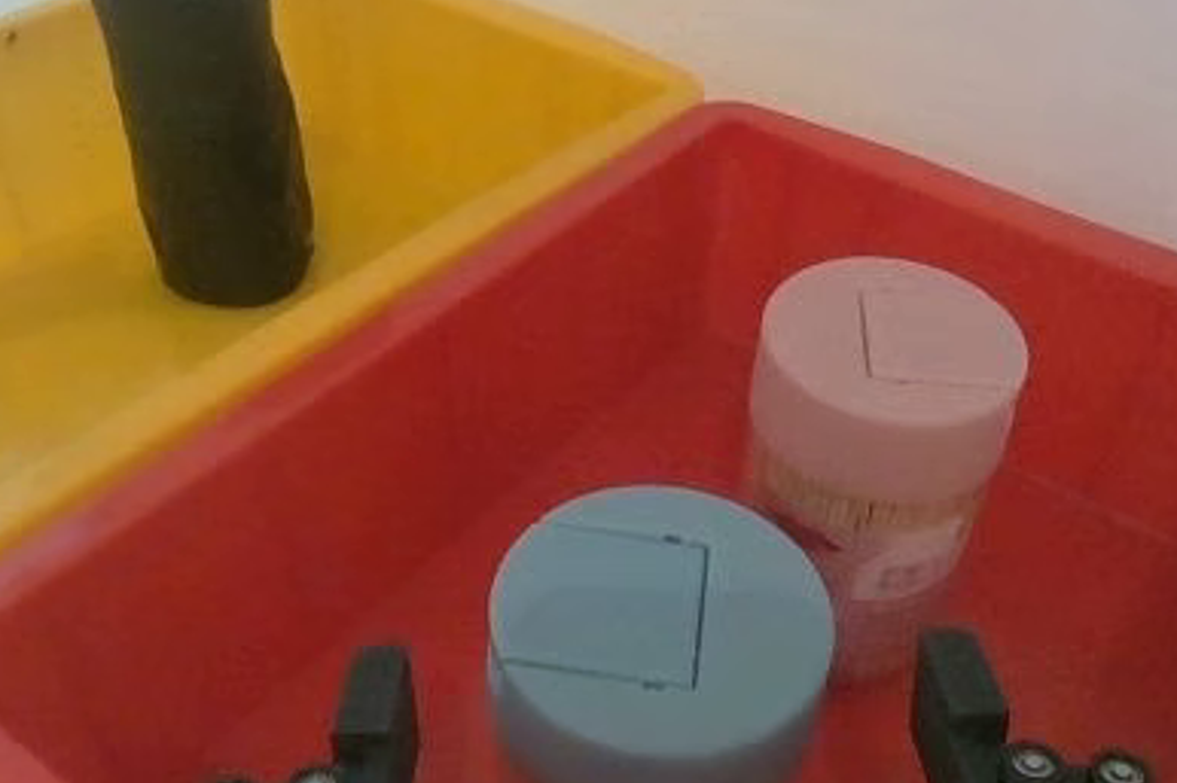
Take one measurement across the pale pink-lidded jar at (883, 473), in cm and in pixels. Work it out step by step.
True size ≈ 4.5 cm
Edge pixels: (753, 435), (976, 501)
Size in the image = √((976 − 753)² + (501 − 435)²) = 233 px
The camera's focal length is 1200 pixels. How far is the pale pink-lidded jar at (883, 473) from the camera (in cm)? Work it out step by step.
Distance = focal length × true size / size in the image = 1200 × 4.5 / 233 = 23.2 cm
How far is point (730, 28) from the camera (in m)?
0.384
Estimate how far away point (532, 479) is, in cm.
31.8
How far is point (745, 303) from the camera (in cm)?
35.6
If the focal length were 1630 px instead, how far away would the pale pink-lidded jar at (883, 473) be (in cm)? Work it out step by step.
Distance = focal length × true size / size in the image = 1630 × 4.5 / 233 = 31.5 cm
